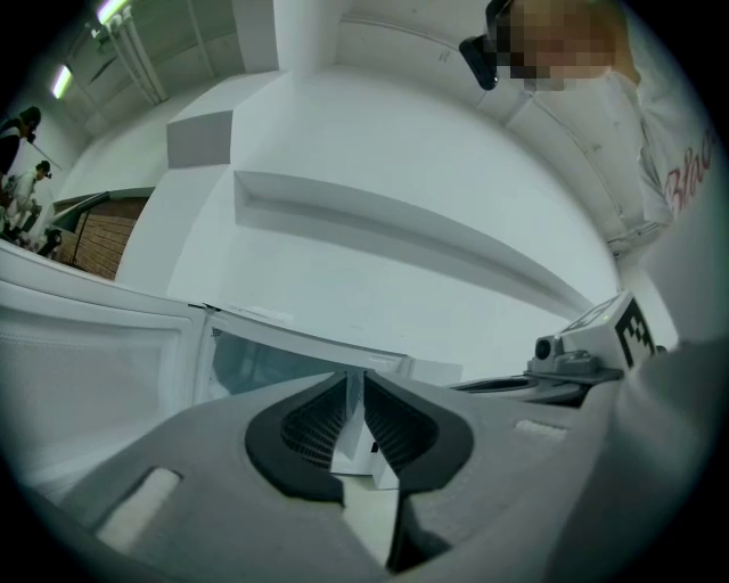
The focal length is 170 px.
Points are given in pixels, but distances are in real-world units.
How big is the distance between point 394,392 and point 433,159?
90.2cm

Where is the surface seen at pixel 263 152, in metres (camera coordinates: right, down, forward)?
(-0.397, -0.551, 0.529)

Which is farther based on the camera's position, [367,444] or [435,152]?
[435,152]

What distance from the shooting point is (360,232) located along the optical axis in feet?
2.256

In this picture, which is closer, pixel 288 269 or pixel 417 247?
pixel 288 269

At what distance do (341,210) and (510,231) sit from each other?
0.782 m

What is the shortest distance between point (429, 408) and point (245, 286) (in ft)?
2.323

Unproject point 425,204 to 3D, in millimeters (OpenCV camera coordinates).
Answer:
(231, -307, 571)

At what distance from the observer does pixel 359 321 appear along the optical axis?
618 mm

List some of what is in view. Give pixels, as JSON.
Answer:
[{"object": "open door", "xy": [91, 364]}]

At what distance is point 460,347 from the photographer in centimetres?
65.1

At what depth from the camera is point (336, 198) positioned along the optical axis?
61.5 centimetres

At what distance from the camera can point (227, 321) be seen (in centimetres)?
23.7

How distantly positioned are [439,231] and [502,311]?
0.523 m

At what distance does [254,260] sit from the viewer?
608mm

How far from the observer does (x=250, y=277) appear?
59.3cm

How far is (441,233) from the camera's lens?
2.225 feet
